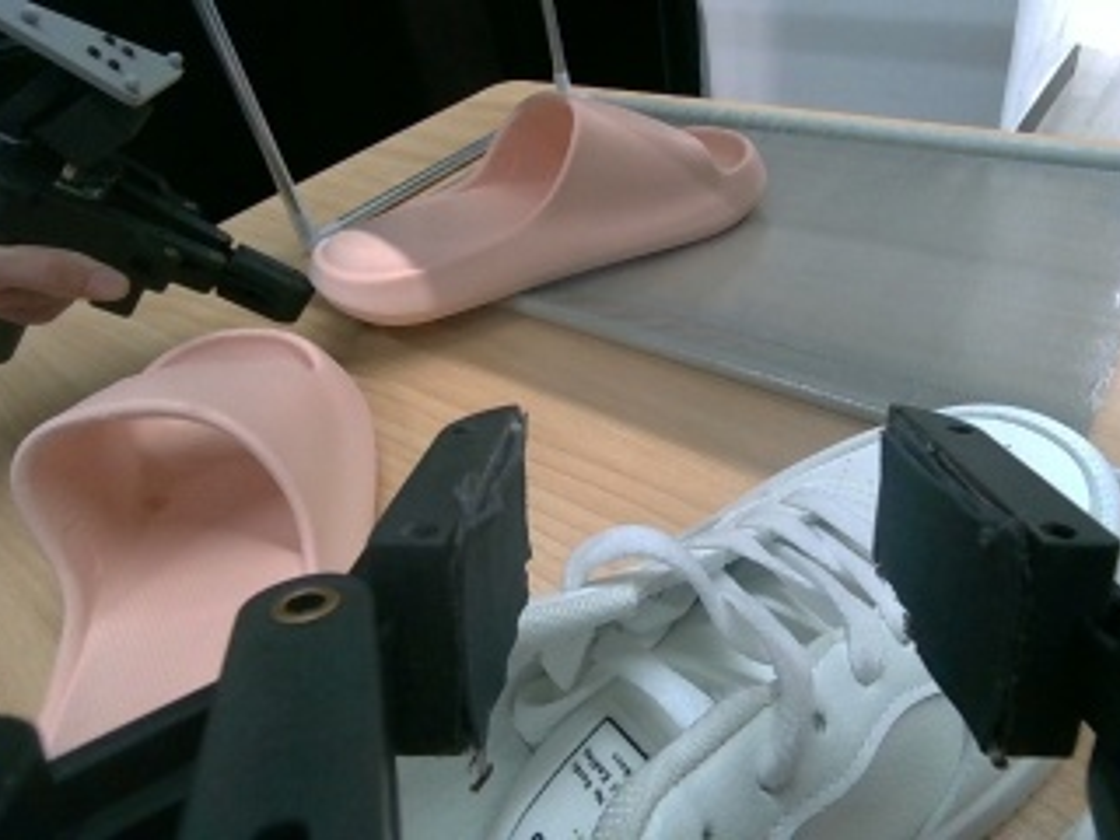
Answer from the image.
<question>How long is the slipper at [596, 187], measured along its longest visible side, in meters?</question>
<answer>Around 0.243 meters long.</answer>
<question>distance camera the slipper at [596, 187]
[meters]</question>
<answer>Close to 0.387 meters.</answer>
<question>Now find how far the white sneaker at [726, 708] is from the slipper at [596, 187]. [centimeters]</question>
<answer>Just about 31.6 centimeters.</answer>
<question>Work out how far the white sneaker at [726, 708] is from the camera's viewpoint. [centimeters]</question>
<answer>I'd estimate 11.8 centimeters.</answer>
